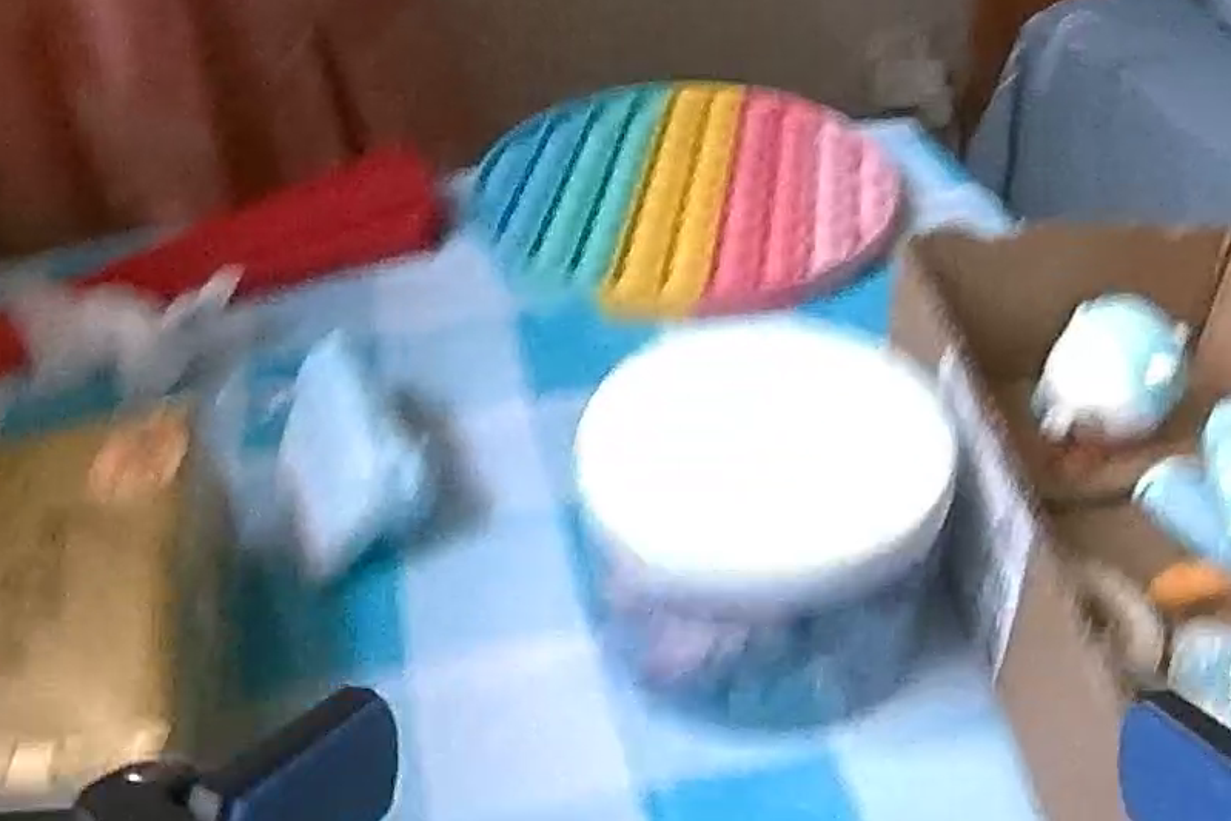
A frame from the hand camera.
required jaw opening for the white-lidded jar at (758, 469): 3.5 inches
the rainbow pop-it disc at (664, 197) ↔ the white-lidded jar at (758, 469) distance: 9.9 inches
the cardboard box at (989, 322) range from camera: 15.5 inches
